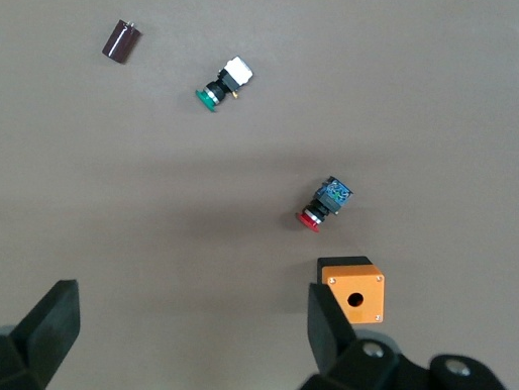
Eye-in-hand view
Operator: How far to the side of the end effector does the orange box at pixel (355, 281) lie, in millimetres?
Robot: 195 right
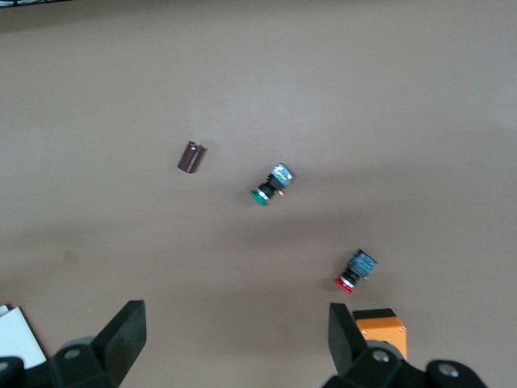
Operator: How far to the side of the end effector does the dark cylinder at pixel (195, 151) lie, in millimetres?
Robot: 99 left
